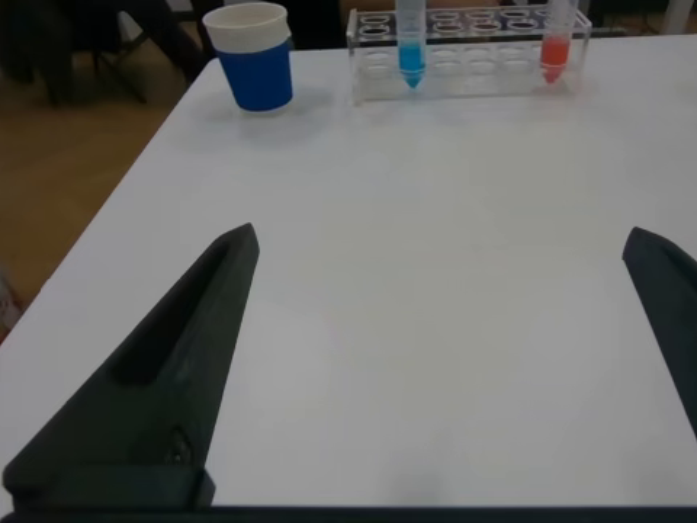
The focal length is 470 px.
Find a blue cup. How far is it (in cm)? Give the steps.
Pixel: (246, 60)
Edges: (221, 62), (287, 52)
Apparent size = √((287 − 221)² + (62 − 52)²) = 67 px
Real size ≈ 6.2 cm
Depth = focal length × real size ÷ apparent size = 470 × 6.2 ÷ 67 = 43.5 cm
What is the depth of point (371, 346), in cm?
26.7
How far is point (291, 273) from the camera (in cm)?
31.1
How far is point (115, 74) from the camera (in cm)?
207.1
